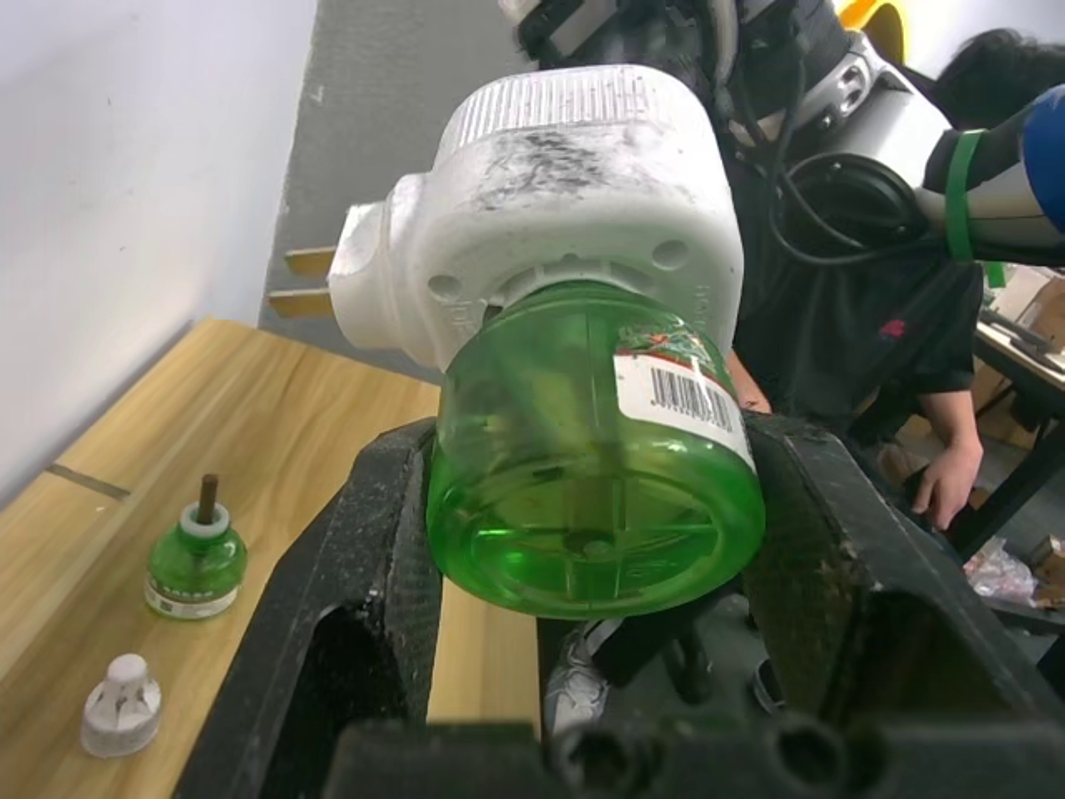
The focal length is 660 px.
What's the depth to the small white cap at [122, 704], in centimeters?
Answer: Estimated at 24.2 cm.
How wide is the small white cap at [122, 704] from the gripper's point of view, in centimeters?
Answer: It measures about 2.6 cm.
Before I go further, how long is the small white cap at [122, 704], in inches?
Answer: Roughly 1.6 in.
